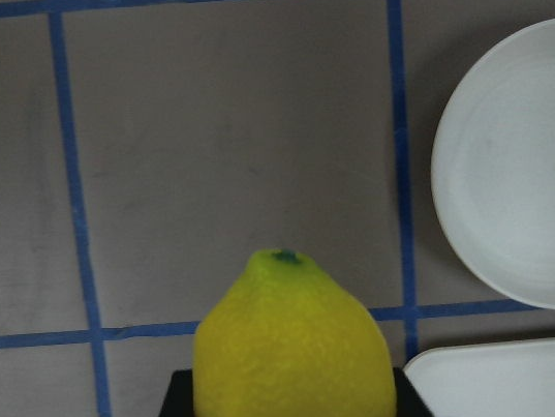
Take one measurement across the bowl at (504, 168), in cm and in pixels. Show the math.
Actual size: about 17.0 cm
Edge pixels: (505, 39), (505, 294)
Apparent size = 294 - 39 = 255 px
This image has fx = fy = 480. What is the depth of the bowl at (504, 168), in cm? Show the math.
Depth = focal length * actual size / apparent size = 480 * 17.0 / 255 = 32.0 cm
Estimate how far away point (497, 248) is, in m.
0.351
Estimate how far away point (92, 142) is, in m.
0.346
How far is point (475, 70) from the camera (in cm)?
31.4
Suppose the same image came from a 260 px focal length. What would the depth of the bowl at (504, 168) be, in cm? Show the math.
Depth = focal length * actual size / apparent size = 260 * 17.0 / 255 = 17.3 cm
